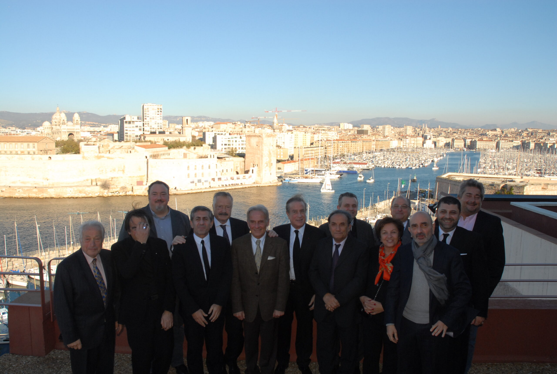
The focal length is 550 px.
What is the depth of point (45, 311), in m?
5.628
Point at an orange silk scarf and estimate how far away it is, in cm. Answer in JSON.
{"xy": [386, 263], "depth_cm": 493.3}
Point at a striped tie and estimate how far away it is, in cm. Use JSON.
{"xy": [99, 281], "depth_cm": 486.7}
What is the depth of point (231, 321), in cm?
539.2
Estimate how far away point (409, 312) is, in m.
4.694
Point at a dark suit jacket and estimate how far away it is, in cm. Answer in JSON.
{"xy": [84, 300], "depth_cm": 477.7}
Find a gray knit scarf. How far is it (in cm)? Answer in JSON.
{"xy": [429, 271], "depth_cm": 449.8}
